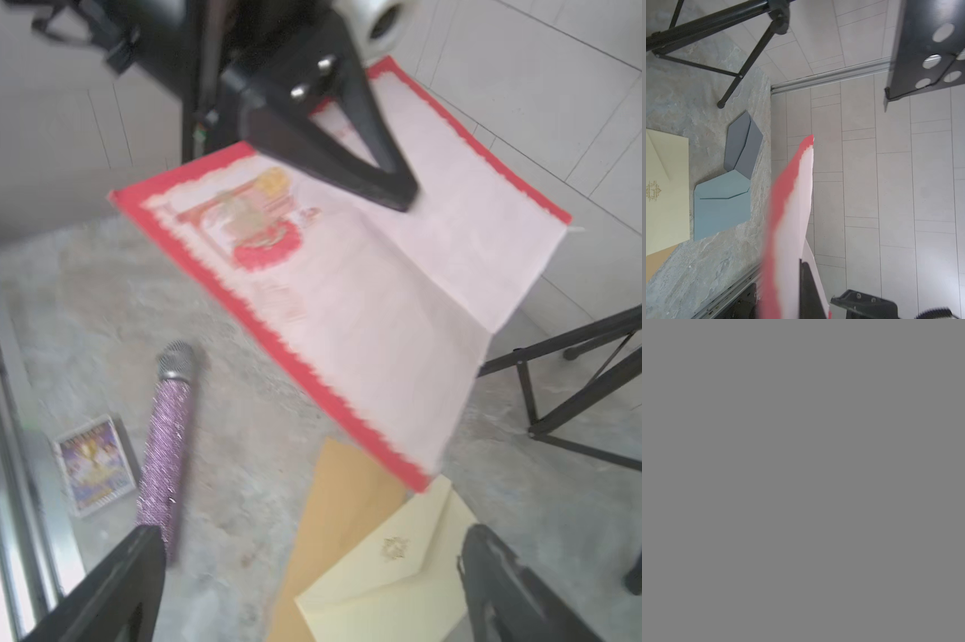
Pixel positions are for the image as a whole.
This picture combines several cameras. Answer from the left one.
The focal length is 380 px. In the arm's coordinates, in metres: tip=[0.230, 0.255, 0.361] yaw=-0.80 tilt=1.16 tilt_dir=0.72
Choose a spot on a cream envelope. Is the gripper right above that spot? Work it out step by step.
Cream envelope: pixel (387, 580)
Where the gripper would land: (260, 632)
Error right in the picture ≈ 0.132 m
Error up in the picture ≈ 0.044 m
Picture right, in the arm's axes = (cos(yaw), sin(yaw)) = (cos(-0.80), sin(-0.80)) = (0.697, -0.717)
Picture up, in the arm's axes = (-sin(yaw), cos(yaw)) = (0.717, 0.697)
Move = error right × picture right + error up × picture up = 0.132 × (0.697, -0.717) + 0.044 × (0.717, 0.697) = (0.124, -0.064) m
Goal = tip + move = (0.230, 0.255) + (0.124, -0.064) = (0.354, 0.191) m
Length of the move = √(0.124² + (-0.064)²) = 0.140 m
Lined up (within 0.02 m)? 0.140 ≥ 0.02, so no
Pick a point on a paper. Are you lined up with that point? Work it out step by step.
Paper: pixel (368, 284)
Where the gripper would land: (260, 632)
Error right in the picture ≈ 0.022 m
Error up in the picture ≈ 0.082 m
Picture right, in the arm's axes = (cos(yaw), sin(yaw)) = (cos(-0.80), sin(-0.80)) = (0.697, -0.717)
Picture up, in the arm's axes = (-sin(yaw), cos(yaw)) = (0.717, 0.697)
Move = error right × picture right + error up × picture up = 0.022 × (0.697, -0.717) + 0.082 × (0.717, 0.697) = (0.074, 0.041) m
Goal = tip + move = (0.230, 0.255) + (0.074, 0.041) = (0.304, 0.296) m
Length of the move = √(0.074² + 0.041²) = 0.085 m
Lined up (within 0.02 m)? 0.085 ≥ 0.02, so no
